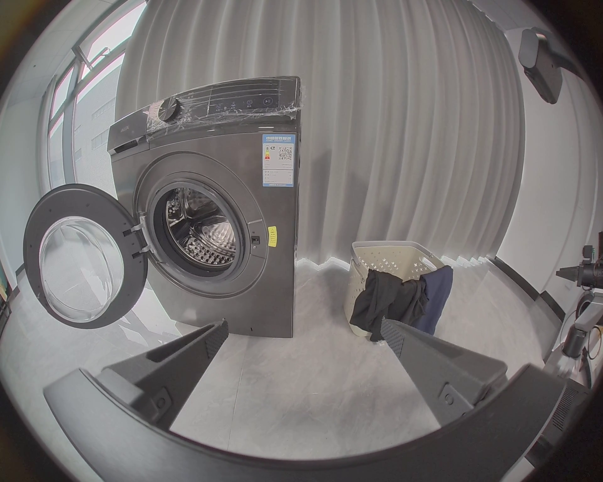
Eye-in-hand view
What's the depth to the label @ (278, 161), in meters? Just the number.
0.318
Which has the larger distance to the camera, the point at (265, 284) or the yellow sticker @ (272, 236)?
point at (265, 284)
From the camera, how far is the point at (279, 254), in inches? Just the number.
16.5
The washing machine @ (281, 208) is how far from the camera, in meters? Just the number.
0.364
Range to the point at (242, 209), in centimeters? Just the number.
37.5
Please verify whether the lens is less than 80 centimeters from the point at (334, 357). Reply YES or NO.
YES
